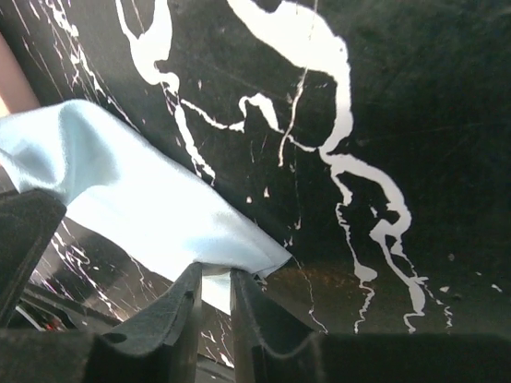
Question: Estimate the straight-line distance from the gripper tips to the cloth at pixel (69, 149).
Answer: ~73 mm

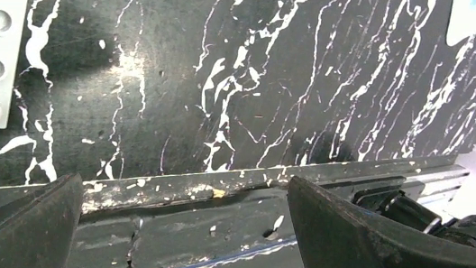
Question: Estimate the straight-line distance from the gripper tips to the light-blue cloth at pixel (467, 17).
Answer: ~401 mm

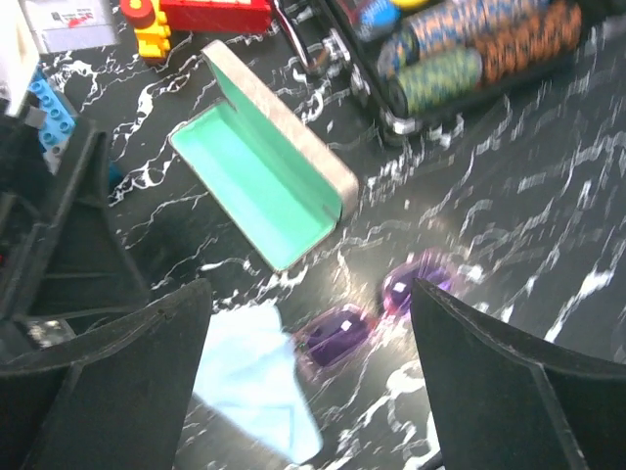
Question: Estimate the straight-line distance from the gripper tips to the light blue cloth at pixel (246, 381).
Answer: ~188 mm

